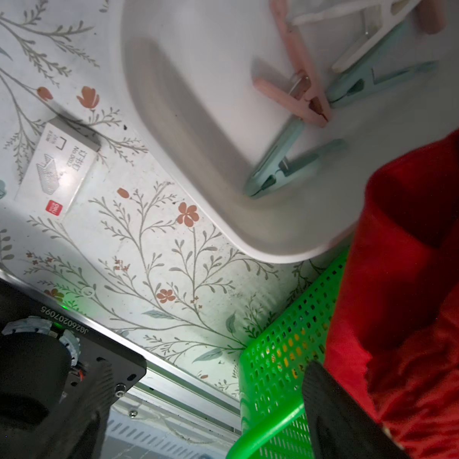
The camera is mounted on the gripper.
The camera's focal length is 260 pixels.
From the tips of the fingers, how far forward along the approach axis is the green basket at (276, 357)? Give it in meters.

The green basket at (276, 357): 0.091 m.

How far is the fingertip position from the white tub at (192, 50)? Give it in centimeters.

It measures 16.2 cm.

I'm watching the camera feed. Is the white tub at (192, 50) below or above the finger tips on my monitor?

In the image, the white tub at (192, 50) is above the finger tips.

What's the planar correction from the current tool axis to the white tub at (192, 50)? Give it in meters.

The sideways and vertical offset from the gripper's axis to the white tub at (192, 50) is 0.008 m left and 0.108 m up.

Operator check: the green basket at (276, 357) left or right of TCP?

Right.

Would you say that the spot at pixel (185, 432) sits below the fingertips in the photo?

Yes.

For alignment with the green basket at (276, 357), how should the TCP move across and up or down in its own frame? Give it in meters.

Move the gripper 0.062 m right and 0.108 m down.

